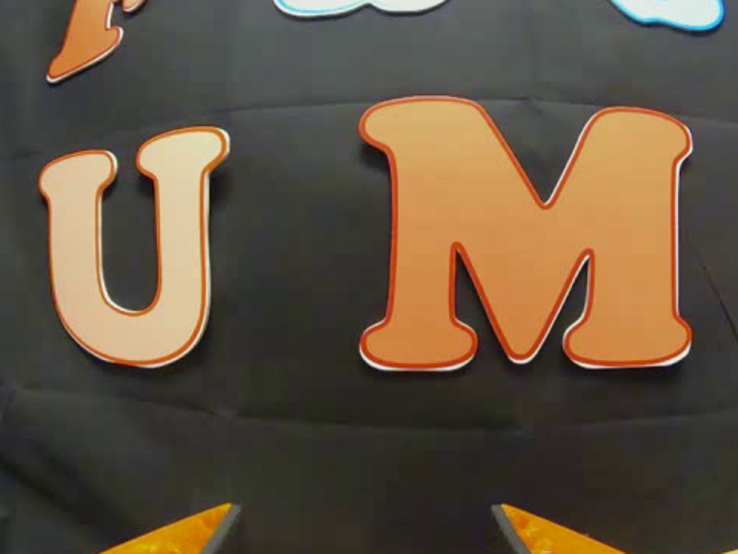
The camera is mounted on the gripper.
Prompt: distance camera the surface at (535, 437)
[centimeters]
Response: 51.0cm

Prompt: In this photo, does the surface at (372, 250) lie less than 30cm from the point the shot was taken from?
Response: no

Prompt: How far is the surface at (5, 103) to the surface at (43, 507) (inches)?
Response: 30.6in

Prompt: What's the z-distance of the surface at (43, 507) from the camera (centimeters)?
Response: 61.5cm

